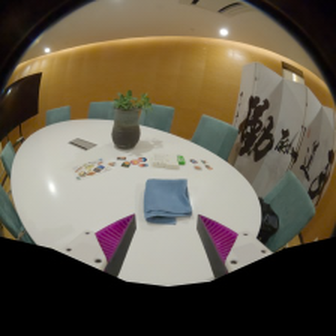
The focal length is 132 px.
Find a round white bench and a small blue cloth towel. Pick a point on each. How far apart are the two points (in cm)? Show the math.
Round white bench: at (60, 188), depth ~ 46.1 cm
Small blue cloth towel: at (167, 198), depth ~ 50.8 cm
Offset across the image ~ 51.3 cm
Depth offset = 50.8 - 46.1 = 4.7 cm
Total distance = sqrt(offset across the image**2 + depth offset**2) = sqrt(51.3**2 + 4.7**2) = 51.5 cm
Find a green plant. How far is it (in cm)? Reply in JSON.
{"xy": [128, 123], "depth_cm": 77.5}
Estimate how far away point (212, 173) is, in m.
0.783
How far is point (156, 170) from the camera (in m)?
0.722
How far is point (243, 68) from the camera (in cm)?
113.4
